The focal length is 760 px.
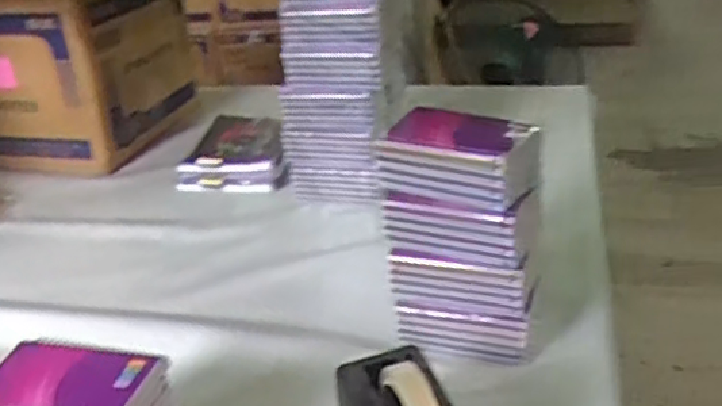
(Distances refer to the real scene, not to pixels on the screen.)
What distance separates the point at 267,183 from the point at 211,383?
40.3cm

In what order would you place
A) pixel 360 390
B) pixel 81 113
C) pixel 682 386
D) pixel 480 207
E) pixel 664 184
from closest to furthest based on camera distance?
pixel 360 390, pixel 480 207, pixel 81 113, pixel 682 386, pixel 664 184

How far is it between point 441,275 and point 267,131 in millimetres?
604

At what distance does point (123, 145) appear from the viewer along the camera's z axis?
116.4cm

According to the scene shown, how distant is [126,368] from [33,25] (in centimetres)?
68.3

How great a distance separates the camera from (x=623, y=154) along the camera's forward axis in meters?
2.67

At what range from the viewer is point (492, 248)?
0.68m

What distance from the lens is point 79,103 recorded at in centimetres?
112.1

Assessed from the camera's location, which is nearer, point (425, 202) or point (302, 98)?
point (425, 202)

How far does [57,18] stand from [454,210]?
686mm

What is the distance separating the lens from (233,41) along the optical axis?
6.937 ft

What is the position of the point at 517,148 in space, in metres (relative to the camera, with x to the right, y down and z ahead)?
(0.130, -0.046, 0.643)

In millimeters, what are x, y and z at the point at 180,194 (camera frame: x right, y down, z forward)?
(-267, -13, 1122)

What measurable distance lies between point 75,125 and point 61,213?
13.9 cm

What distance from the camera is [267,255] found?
93.6 centimetres

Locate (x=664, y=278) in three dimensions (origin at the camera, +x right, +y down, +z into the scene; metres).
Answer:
(0.852, 0.210, 2.186)

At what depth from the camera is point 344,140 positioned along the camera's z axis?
1016mm

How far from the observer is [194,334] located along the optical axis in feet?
2.62

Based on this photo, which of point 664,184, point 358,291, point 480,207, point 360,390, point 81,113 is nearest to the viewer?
point 360,390

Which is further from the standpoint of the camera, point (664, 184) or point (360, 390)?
point (664, 184)

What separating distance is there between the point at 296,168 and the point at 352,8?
23.4cm

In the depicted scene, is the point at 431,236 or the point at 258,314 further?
the point at 258,314

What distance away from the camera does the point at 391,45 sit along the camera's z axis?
1.09 m
